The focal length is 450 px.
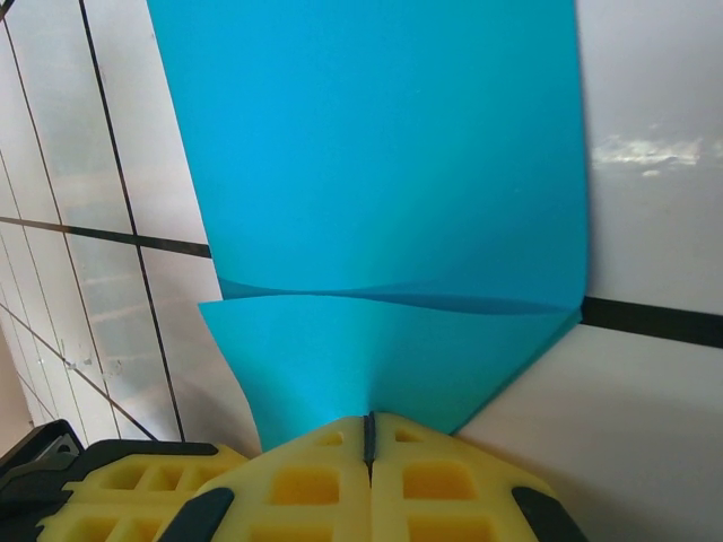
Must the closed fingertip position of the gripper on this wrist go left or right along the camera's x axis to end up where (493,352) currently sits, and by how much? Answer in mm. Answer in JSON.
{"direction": "right", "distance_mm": 19}

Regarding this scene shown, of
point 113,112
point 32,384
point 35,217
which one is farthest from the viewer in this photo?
point 32,384

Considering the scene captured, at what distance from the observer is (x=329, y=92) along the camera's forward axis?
0.259 ft

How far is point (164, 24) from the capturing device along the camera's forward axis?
0.359 ft

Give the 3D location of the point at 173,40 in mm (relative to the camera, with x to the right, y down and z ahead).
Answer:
(-46, -58, 108)

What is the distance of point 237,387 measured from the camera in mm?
137

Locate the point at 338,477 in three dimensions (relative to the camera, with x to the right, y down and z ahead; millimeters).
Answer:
(-4, 31, 69)

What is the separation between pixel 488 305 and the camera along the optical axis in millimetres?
69

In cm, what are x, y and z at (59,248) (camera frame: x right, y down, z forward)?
(-16.7, -1.5, 24.5)

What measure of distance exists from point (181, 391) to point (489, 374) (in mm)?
137

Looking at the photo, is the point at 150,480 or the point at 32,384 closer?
the point at 150,480

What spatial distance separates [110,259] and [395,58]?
16.7 cm

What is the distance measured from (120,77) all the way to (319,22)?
3.65 inches

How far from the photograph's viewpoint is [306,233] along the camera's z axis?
94 mm

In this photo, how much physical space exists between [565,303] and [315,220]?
5.0cm

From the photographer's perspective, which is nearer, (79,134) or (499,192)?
(499,192)

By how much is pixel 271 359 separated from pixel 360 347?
0.034 meters

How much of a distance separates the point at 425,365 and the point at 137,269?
133 mm

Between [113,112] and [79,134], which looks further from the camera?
[79,134]

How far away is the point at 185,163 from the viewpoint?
122mm

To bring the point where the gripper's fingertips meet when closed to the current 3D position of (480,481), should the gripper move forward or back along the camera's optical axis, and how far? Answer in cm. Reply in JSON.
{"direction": "back", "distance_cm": 2.8}

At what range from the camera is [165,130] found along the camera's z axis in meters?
0.125

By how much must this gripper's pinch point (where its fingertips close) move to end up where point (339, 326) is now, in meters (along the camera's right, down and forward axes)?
(-0.007, -0.024, 0.001)

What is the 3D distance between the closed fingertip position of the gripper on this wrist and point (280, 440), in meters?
0.042

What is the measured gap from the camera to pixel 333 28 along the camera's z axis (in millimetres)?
74

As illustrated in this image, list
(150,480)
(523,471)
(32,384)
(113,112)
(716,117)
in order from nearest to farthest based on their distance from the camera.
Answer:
(716,117) < (523,471) < (150,480) < (113,112) < (32,384)

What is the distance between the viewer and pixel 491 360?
71 mm
